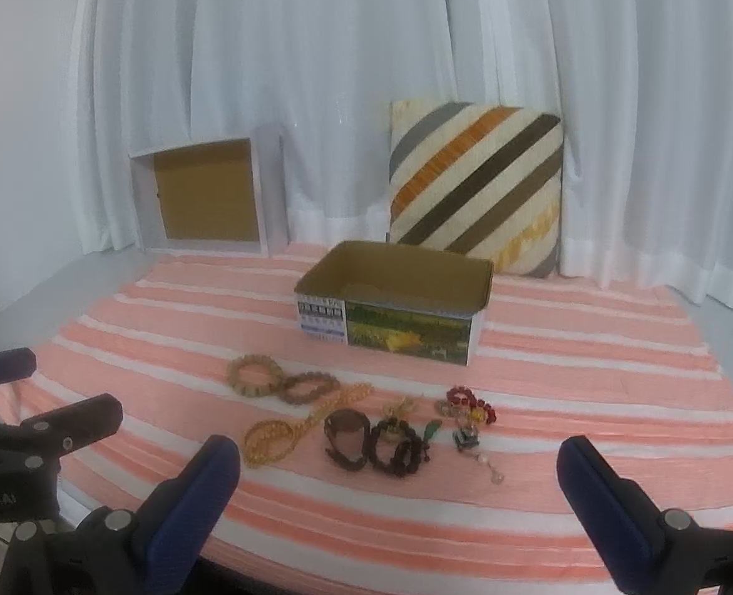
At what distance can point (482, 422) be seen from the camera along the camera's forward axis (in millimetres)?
432

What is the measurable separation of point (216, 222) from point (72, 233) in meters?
0.594

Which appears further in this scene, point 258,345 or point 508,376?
point 258,345

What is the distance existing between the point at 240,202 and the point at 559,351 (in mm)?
845

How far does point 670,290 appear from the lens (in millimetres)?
749

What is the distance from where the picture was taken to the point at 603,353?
545mm

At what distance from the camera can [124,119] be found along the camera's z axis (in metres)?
0.879

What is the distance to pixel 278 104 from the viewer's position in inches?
33.36

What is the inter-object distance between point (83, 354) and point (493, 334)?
0.746m

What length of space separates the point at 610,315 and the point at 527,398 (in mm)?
343

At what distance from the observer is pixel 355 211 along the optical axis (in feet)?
2.929

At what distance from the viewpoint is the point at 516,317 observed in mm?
655

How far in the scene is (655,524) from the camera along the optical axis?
0.053 m

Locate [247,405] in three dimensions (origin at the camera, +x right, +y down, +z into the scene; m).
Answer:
(-0.157, 0.139, 0.471)

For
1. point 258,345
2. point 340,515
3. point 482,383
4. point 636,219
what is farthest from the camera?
point 636,219

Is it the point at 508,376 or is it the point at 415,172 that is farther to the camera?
the point at 415,172

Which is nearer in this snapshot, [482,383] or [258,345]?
[482,383]

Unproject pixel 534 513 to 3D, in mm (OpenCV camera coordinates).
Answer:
(164, 214, 311)

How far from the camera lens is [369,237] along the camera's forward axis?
93.8 centimetres

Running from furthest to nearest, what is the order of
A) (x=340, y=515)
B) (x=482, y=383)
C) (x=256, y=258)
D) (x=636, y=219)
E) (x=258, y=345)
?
(x=256, y=258)
(x=636, y=219)
(x=258, y=345)
(x=482, y=383)
(x=340, y=515)

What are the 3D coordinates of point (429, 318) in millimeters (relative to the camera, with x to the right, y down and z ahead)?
(85, 29, 518)

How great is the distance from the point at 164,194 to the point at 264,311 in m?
0.661

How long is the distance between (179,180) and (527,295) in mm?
979
